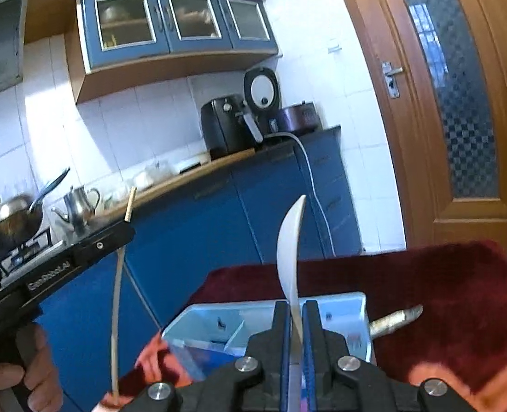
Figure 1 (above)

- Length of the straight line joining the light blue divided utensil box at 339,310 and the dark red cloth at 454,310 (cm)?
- They're about 17.8 cm apart.
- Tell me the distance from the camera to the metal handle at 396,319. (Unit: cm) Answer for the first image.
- Around 28.6 cm.
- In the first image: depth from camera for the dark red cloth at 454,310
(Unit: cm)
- The camera is 25.8 cm from the dark red cloth at 454,310.
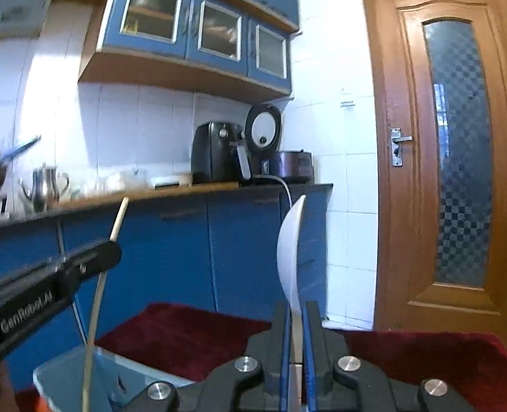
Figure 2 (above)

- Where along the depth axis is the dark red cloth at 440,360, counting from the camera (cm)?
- Depth: 23.9 cm.
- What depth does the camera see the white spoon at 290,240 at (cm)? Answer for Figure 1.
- About 11.6 cm.
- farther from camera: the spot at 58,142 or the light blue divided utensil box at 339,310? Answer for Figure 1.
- I'd go with the spot at 58,142.
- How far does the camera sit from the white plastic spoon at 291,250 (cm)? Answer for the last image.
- Depth: 11.4 cm.
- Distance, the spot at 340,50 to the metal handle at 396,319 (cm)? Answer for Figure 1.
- Roughly 140.4 cm.
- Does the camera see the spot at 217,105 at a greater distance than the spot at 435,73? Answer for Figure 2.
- yes
